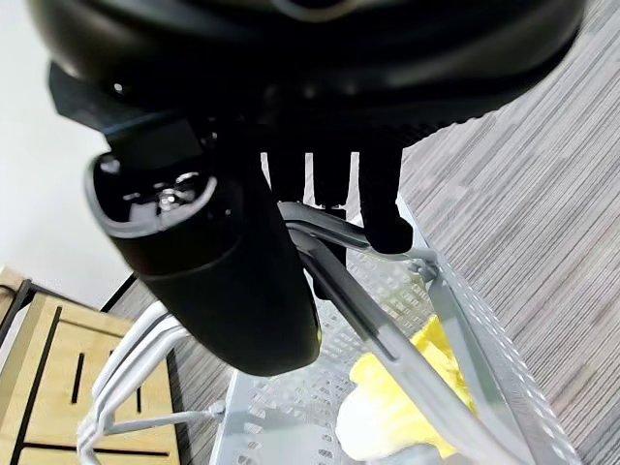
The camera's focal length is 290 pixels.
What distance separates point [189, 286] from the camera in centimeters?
From the viewpoint of this photo, point [189, 286] is 6.2 cm away.
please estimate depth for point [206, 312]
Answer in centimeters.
The scene depth at point [206, 312] is 6.8 cm.
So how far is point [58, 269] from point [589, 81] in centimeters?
Between point [58, 269] and point [589, 81], the distance is 242.7 cm.
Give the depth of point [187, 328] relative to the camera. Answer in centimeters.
The estimated depth of point [187, 328] from the camera is 7.3 cm.
